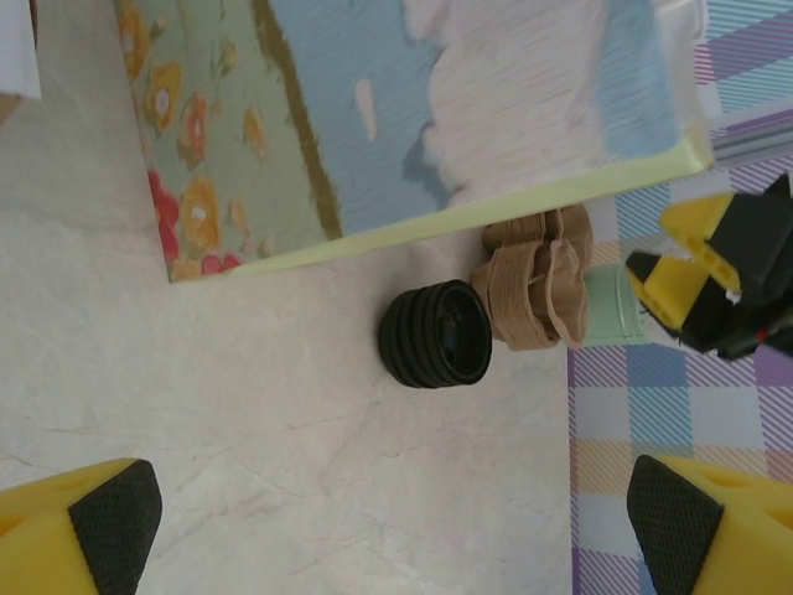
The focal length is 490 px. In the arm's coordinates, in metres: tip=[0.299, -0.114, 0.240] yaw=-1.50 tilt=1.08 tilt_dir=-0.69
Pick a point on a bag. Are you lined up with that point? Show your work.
Bag: at (409, 112)
Spot straight below the gripper: (15, 447)
Error right in the picture ≈ 0.039 m
Error up in the picture ≈ 0.113 m
Picture right, in the arm's axes = (cos(yaw), sin(yaw)) = (cos(-1.50), sin(-1.50)) = (0.071, -0.997)
Picture up, in the arm's axes = (-sin(yaw), cos(yaw)) = (0.997, 0.071)
Move = error right × picture right + error up × picture up = 0.039 × (0.071, -0.997) + 0.113 × (0.997, 0.071) = (0.115, -0.031) m
Goal = tip + move = (0.299, -0.114) + (0.115, -0.031) = (0.414, -0.145) m
Length of the move = √(0.115² + (-0.031)²) = 0.119 m
Lined up (within 0.02 m)? 0.119 ≥ 0.02, so no
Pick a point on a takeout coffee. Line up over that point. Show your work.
Takeout coffee: at (436, 336)
Spot straight below the gripper: (15, 447)
Error right in the picture ≈ 0.248 m
Error up in the picture ≈ 0.076 m
Picture right, in the arm's axes = (cos(yaw), sin(yaw)) = (cos(-1.50), sin(-1.50)) = (0.071, -0.997)
Picture up, in the arm's axes = (-sin(yaw), cos(yaw)) = (0.997, 0.071)
Move = error right × picture right + error up × picture up = 0.248 × (0.071, -0.997) + 0.076 × (0.997, 0.071) = (0.093, -0.242) m
Goal = tip + move = (0.299, -0.114) + (0.093, -0.242) = (0.392, -0.356) m
Length of the move = √(0.093² + (-0.242)²) = 0.259 m
Lined up to begin with (within 0.02 m)? 0.259 ≥ 0.02, so no
